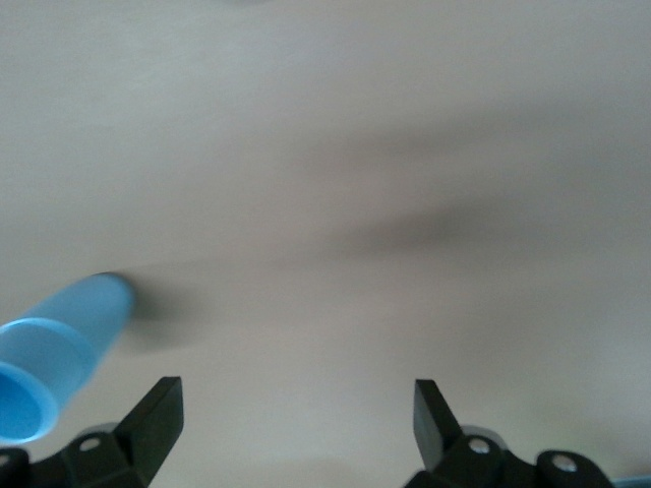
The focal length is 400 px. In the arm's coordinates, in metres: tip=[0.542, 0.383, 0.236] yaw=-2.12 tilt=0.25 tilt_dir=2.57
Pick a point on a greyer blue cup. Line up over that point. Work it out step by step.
Greyer blue cup: at (53, 348)
Where the gripper would land: (315, 220)
Offset right in the picture ≈ -0.200 m
Offset up in the picture ≈ -0.064 m
Picture right, in the arm's axes = (cos(yaw), sin(yaw)) = (cos(-2.12), sin(-2.12)) = (-0.522, -0.853)
Picture up, in the arm's axes = (-sin(yaw), cos(yaw)) = (0.853, -0.522)
Move = offset right · picture right + offset up · picture up = -0.200 · (-0.522, -0.853) + (-0.064) · (0.853, -0.522) = (0.050, 0.204) m
New position = tip + move = (0.542, 0.383) + (0.050, 0.204) = (0.592, 0.587) m
Distance to move = √(0.050² + 0.204²) = 0.210 m
Lined up already (within 0.02 m)? 0.210 ≥ 0.02, so no
